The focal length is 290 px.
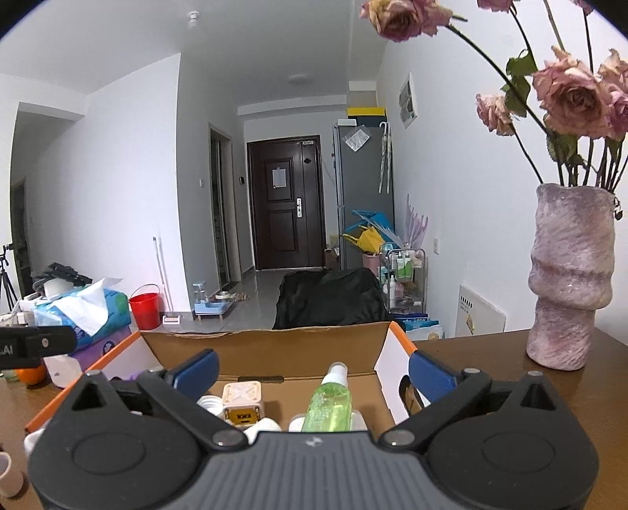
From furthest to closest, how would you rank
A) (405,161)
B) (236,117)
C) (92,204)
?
(236,117), (92,204), (405,161)

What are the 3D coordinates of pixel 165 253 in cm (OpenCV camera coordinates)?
(-141.9, -28.0, 250.0)

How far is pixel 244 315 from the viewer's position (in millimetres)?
2763

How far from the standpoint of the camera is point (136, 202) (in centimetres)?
237.9

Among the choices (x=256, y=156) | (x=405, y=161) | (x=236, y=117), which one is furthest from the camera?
(x=256, y=156)

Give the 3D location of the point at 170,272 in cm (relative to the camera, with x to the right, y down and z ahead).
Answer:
(-138.0, -10.6, 254.5)

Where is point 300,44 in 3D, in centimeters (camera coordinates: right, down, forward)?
(-15.5, -245.9, 226.5)

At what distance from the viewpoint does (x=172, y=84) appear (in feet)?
6.864

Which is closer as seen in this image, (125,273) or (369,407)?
(369,407)

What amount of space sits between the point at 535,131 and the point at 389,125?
7.466ft

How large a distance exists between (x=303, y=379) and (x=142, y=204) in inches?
108.82

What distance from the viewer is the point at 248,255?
4.565 metres

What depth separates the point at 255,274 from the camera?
4462mm

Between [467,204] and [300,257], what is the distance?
144.95 inches

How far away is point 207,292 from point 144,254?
2.707 feet

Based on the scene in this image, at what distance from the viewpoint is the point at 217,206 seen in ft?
11.283

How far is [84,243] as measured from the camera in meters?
2.489

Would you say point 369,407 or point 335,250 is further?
point 335,250

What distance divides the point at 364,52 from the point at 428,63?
1.519m

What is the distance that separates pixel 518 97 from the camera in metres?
0.198

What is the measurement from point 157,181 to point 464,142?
2.517 metres

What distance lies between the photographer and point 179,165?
2.378m

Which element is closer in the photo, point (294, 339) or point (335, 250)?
point (294, 339)
